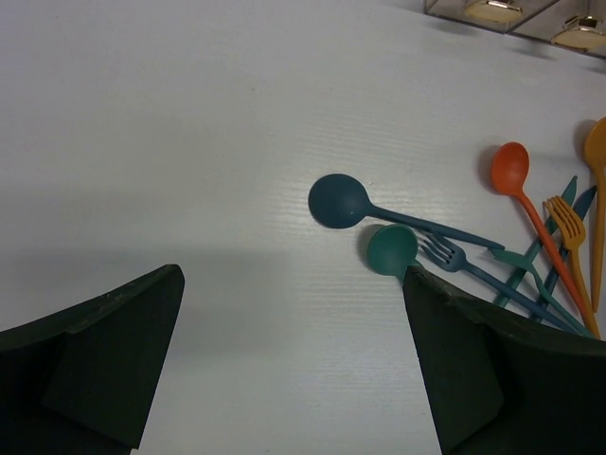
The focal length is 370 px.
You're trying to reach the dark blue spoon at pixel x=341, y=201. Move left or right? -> I'm going with right.
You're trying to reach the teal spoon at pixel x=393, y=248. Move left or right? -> I'm going with right.
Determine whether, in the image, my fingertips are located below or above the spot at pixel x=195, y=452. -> The fingertips appear above the spot at pixel x=195, y=452 in the image.
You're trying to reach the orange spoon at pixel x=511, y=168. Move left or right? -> I'm going with right.
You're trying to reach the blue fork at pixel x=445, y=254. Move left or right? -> I'm going with right.
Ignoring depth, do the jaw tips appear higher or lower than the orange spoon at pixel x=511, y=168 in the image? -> In the image, the jaw tips appear lower than the orange spoon at pixel x=511, y=168.
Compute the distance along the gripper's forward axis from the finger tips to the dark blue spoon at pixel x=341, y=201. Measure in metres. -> Close to 0.111 metres.
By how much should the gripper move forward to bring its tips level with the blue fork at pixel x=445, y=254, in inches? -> Still 3.8 inches.
